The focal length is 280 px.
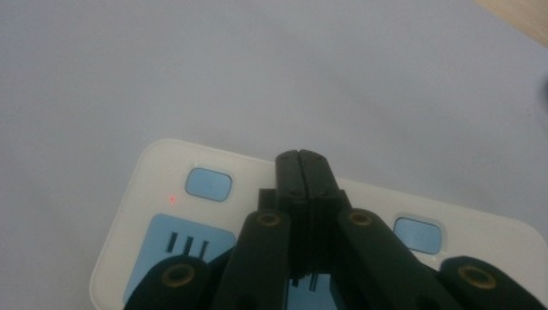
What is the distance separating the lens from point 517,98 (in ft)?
0.532

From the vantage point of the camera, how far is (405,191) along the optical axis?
145 mm

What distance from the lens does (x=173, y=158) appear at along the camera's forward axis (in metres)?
0.117

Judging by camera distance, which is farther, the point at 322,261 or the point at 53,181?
the point at 53,181

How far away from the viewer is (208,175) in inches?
4.53

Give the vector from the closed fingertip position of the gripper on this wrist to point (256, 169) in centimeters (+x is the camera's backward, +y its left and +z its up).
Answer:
(-0.4, 1.6, 0.0)

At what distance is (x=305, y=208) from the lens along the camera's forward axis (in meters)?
0.078

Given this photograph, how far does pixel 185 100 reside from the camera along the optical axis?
158mm

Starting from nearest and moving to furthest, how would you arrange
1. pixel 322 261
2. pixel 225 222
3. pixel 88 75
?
pixel 322 261 < pixel 225 222 < pixel 88 75

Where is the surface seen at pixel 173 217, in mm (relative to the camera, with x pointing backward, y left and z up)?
(-109, 39, -25)

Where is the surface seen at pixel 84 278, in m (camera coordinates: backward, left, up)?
(-0.129, 0.088, -0.057)

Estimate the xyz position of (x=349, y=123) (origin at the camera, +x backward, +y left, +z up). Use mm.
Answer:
(-156, -42, 17)

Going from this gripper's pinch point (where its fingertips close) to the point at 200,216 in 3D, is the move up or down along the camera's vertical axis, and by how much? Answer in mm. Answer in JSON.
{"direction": "down", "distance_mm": 18}

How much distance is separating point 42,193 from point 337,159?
0.501 ft

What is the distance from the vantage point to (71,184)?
0.143 meters

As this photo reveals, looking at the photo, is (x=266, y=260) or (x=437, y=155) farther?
(x=437, y=155)

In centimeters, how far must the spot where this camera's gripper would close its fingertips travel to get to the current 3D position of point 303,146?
4.1

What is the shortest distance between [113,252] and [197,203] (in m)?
0.036

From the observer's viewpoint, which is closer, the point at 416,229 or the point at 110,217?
the point at 416,229

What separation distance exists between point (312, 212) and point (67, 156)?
13.8cm

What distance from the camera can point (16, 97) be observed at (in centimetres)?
15.7

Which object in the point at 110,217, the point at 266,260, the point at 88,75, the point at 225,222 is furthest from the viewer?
the point at 88,75

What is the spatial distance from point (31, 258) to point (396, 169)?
184 millimetres

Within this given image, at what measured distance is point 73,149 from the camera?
148mm

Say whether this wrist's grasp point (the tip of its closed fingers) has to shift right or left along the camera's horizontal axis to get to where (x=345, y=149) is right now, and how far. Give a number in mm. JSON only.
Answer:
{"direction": "right", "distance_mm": 30}

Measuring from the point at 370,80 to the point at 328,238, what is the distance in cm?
11.6

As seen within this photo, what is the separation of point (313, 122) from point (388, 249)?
0.104 metres
